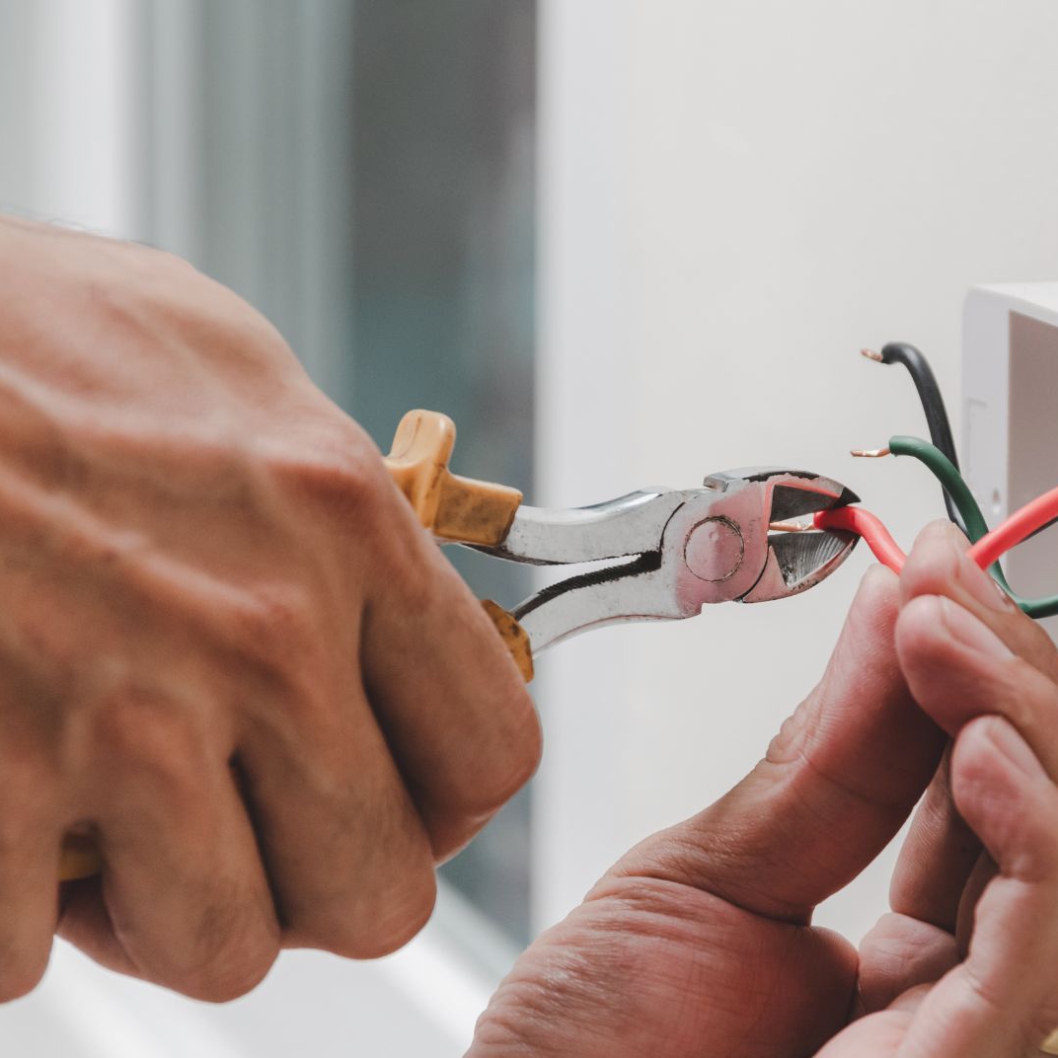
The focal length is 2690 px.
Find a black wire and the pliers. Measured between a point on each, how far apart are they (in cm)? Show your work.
Black wire: at (943, 421), depth ≈ 49.9 cm
Pliers: at (629, 532), depth ≈ 45.4 cm
Offset across the image ≈ 5.9 cm
Depth offset = 49.9 − 45.4 = 4.5 cm
Distance = √(offset across the image² + depth offset²) = √(5.9² + 4.5²) = 7.4 cm
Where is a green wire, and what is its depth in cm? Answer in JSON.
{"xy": [996, 569], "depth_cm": 48.1}
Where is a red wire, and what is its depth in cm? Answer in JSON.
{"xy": [1022, 516], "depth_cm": 45.0}
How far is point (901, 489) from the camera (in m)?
0.595
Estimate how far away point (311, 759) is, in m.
0.408
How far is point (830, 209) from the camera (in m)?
0.614
